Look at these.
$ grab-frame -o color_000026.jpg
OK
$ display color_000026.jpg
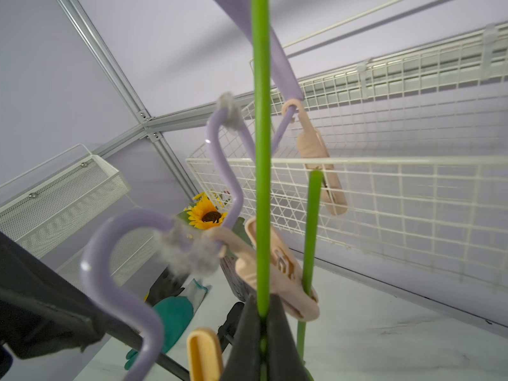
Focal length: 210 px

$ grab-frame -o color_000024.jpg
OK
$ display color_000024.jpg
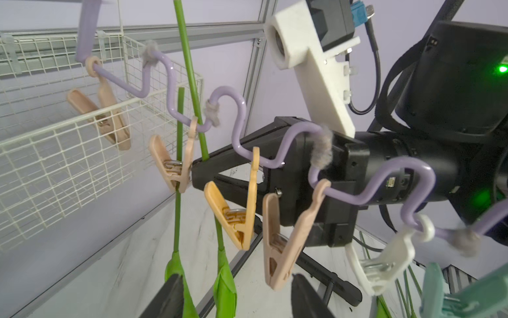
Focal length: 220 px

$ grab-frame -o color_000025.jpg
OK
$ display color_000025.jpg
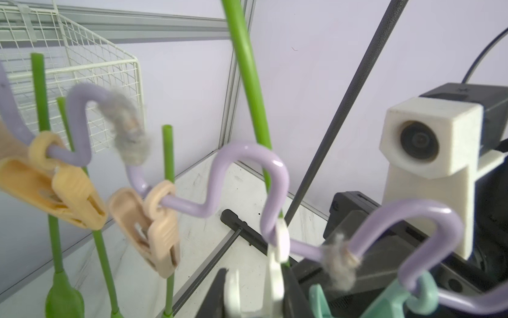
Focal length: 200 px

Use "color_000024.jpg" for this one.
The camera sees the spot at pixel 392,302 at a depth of 535 millimetres.
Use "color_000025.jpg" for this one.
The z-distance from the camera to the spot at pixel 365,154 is 570 millimetres.
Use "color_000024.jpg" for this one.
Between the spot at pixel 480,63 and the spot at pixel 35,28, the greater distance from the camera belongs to the spot at pixel 35,28.
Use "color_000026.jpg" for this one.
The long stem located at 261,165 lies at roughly 64 millimetres from the camera.
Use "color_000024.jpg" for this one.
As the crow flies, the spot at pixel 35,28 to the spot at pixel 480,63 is 388 millimetres.
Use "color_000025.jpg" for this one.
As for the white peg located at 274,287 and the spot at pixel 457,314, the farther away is the spot at pixel 457,314.
